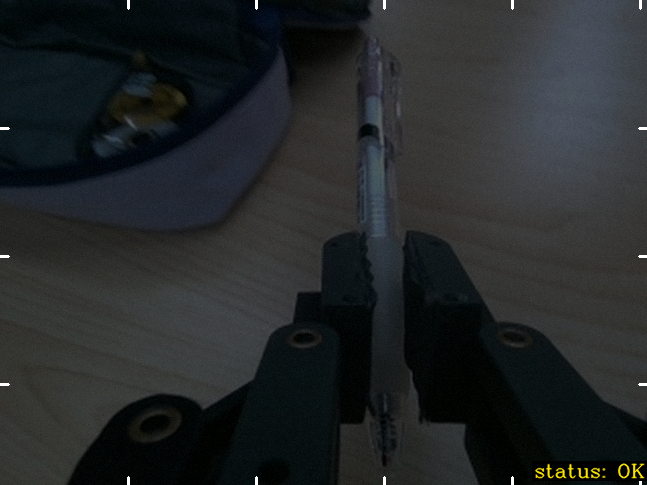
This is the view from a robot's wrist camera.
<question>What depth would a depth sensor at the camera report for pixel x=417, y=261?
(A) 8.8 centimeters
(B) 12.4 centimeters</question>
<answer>A</answer>
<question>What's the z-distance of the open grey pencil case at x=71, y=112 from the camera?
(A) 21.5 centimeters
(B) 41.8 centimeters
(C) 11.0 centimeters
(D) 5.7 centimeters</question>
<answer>A</answer>
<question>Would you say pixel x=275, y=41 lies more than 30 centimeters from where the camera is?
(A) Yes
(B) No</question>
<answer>B</answer>
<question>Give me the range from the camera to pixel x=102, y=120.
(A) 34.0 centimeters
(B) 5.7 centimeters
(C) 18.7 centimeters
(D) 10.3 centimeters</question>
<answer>C</answer>
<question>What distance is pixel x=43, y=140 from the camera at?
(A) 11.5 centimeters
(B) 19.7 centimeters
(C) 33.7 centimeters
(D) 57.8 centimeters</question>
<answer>B</answer>
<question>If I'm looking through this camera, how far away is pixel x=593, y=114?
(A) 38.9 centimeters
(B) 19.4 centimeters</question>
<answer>B</answer>
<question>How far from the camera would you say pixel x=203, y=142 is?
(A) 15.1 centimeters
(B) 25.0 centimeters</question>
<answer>A</answer>
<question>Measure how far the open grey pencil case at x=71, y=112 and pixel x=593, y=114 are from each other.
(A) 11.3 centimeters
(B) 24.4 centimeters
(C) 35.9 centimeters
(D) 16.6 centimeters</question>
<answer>B</answer>
